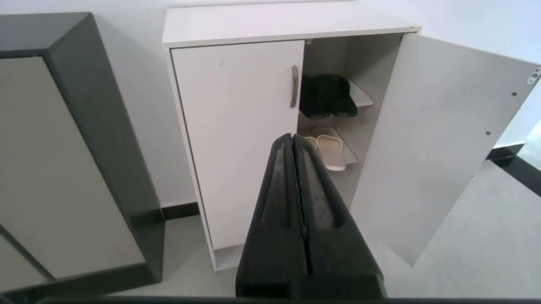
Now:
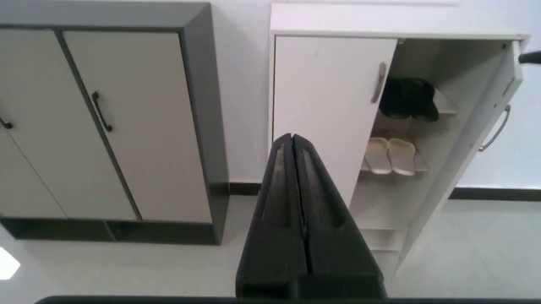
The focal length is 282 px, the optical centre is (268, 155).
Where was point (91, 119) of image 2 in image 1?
out of view
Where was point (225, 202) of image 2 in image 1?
[160, 230]
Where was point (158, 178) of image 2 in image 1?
[63, 229]
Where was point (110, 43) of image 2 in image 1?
out of view
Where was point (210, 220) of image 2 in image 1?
[141, 258]
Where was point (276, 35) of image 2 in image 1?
[171, 48]
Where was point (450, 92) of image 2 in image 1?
[364, 84]
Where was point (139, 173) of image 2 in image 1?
[35, 228]
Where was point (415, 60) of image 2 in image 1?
[327, 55]
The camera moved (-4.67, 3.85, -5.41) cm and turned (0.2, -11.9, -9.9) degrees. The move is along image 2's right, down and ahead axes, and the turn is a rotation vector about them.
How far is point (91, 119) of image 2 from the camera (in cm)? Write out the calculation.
In image 1: out of view, so can't triangulate
Estimated depth ≈ 69.1 cm
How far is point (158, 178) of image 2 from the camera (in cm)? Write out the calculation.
In image 1: (63, 229)
Lens distortion: small
Corrected for the turn = (63, 229) rotated by (-0.2, 11.9, 9.9) degrees = (133, 194)
Shift in x = 133 − 158 = -25 px
Pixels from centre = 133 − 268 = -135 px
Depth = (focal length × move right − pixels from centre × move ahead) / shift = (282 × (-4.67) − (-135) × (-5.41)) / (-25) = (-1316.94 − 730.35) / (-25) = -2047.29 / (-25) = 81.9 cm
